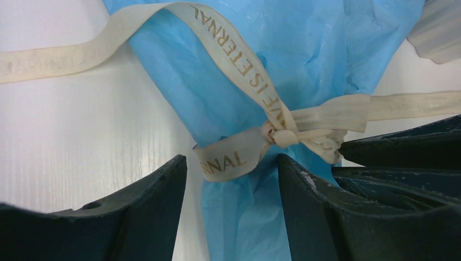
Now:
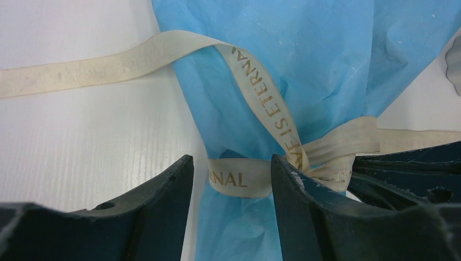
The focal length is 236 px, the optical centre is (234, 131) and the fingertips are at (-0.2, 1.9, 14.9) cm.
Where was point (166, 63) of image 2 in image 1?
[124, 40]
